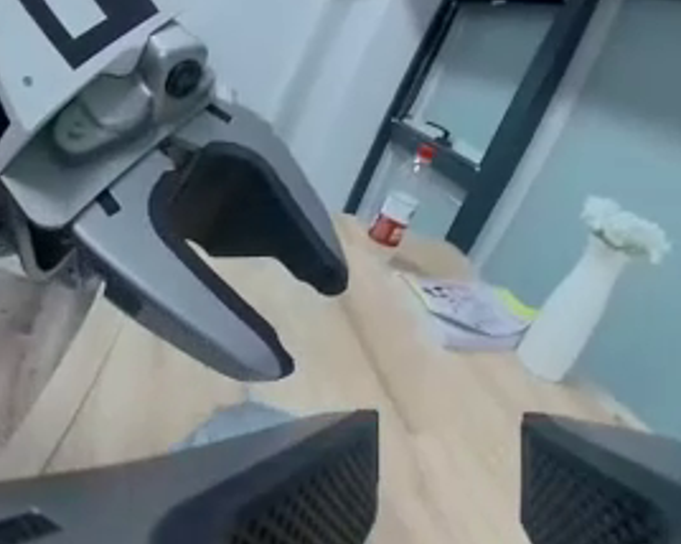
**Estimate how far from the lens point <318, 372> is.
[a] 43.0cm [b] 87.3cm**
[a]

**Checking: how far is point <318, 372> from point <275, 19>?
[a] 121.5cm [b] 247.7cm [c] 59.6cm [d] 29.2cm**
[b]

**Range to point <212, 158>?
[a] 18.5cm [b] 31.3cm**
[a]

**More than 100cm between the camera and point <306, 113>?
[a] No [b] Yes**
[b]

